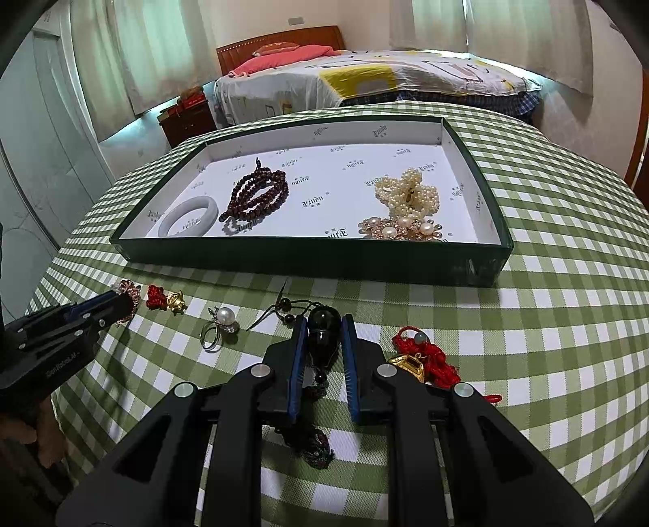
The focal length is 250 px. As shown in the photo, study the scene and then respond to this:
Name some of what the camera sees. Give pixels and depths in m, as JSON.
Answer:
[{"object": "dark bead pendant", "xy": [323, 330], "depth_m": 0.113}]

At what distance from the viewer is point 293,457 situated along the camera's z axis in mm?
89

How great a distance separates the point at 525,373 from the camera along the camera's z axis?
0.296 ft

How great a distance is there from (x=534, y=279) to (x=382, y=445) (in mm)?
140

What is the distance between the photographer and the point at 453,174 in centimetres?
20.8

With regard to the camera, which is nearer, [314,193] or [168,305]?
[168,305]

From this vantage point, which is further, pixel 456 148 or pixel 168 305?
pixel 456 148

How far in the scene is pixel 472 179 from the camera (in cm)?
16.3

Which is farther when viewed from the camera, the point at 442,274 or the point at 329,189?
the point at 329,189

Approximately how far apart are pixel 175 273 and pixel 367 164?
208mm

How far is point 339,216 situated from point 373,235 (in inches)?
1.49

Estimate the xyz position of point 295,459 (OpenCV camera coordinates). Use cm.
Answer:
(-1.3, 9.1, 8.8)

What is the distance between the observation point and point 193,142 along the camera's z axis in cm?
46.6

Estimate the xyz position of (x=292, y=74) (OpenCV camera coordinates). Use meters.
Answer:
(-0.092, -0.536, 0.567)

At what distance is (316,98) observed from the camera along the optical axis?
0.516 metres

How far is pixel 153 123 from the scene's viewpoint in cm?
173.5

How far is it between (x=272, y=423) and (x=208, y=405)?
2.1 centimetres

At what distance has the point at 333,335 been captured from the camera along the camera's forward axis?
113 millimetres
